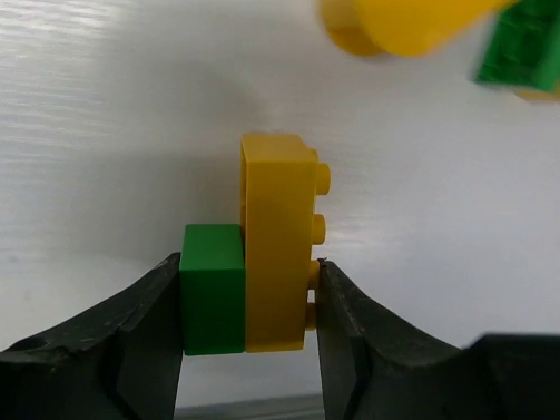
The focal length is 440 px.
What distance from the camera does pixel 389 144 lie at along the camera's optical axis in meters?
0.177

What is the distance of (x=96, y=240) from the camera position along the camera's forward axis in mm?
156

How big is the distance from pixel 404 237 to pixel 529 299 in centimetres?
9.0

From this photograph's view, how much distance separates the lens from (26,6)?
12.8 cm

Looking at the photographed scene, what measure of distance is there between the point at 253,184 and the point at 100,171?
63 mm

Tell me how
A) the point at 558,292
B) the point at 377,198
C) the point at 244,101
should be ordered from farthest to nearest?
the point at 558,292 > the point at 377,198 > the point at 244,101

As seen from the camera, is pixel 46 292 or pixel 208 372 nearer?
pixel 46 292

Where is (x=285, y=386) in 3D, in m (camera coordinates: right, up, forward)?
(0.003, -0.083, 0.204)

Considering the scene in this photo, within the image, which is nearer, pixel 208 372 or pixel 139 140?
pixel 139 140

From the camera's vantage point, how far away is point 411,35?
0.435ft

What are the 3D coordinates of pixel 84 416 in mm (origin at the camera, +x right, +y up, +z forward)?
(-29, -31, 63)

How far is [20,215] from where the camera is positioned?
14.6cm

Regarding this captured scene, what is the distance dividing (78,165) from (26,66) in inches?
1.33

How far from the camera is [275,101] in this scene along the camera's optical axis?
15.9 cm

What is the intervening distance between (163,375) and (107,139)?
81 millimetres

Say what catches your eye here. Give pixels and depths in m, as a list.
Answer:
- yellow lego (280, 237): 0.124 m
- green lego (212, 299): 0.129 m

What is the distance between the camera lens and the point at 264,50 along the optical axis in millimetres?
152

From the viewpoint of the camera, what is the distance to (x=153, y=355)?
0.100 metres
